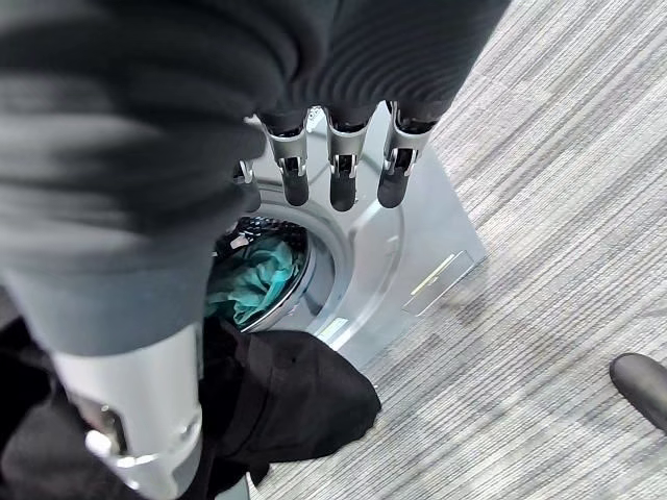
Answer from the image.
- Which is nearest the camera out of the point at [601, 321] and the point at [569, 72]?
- The point at [601, 321] is closer to the camera.
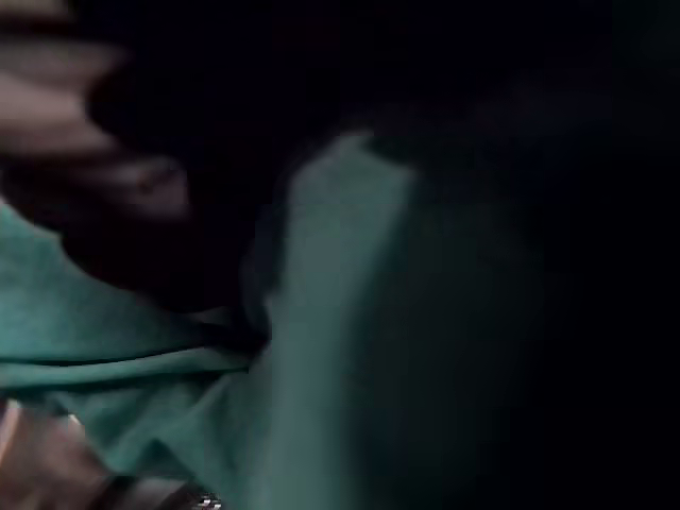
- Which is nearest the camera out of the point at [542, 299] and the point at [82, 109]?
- The point at [542, 299] is closer to the camera.
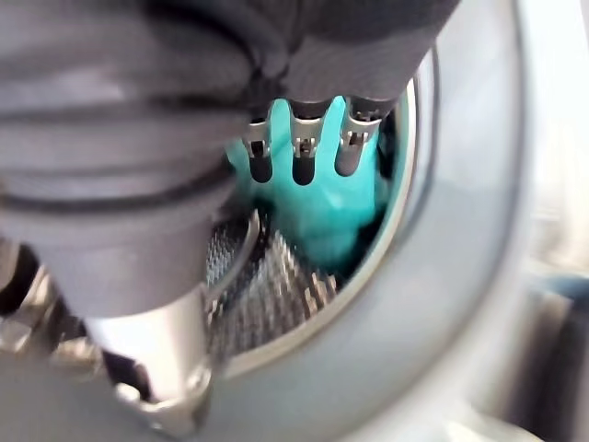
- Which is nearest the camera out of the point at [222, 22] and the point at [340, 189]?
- The point at [222, 22] is closer to the camera.
